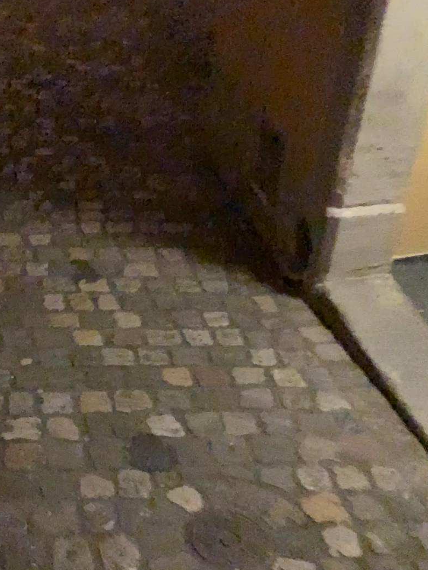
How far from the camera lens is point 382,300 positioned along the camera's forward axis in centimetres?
254

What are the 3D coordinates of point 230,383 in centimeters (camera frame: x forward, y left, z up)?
(225, -4, -25)

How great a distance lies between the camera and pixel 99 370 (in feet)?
7.36

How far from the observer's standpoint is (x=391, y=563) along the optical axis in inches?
68.7

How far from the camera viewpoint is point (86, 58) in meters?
4.94

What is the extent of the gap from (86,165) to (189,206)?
1.68 feet

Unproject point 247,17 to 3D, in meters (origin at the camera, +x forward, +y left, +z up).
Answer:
(3.15, -0.11, 0.94)

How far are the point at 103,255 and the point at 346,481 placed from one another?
1.22 m

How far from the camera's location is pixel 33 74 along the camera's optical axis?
15.1 ft

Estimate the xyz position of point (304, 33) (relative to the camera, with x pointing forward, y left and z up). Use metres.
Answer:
(2.57, -0.26, 0.72)

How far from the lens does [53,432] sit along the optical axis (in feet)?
6.56

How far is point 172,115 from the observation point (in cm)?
425

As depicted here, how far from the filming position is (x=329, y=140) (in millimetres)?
2527

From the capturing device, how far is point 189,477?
1.92 metres
